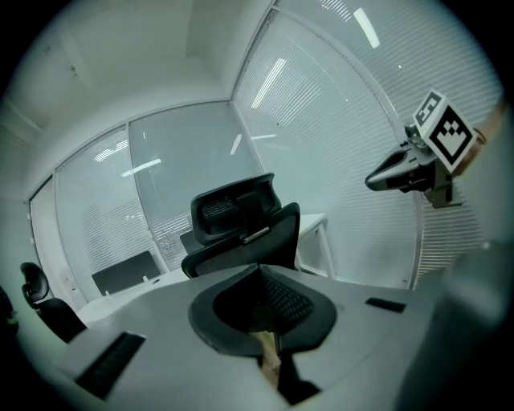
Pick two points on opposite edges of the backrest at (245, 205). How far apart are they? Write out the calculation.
Real size ≈ 31.7 cm
Opposite edges: (192, 222), (276, 196)
Size in the image = sqrt((276 - 192)^2 + (222 - 196)^2) = 88 px
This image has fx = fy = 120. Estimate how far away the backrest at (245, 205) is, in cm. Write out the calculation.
Distance from the camera = focal length * real size / size in the image = 120 * 31.7 / 88 = 43.2 cm
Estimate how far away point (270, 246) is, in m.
0.475
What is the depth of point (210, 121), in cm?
119.0
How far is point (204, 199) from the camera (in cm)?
32.2
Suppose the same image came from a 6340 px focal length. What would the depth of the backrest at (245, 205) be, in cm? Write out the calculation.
Distance from the camera = focal length * real size / size in the image = 6340 * 31.7 / 88 = 2283.8 cm
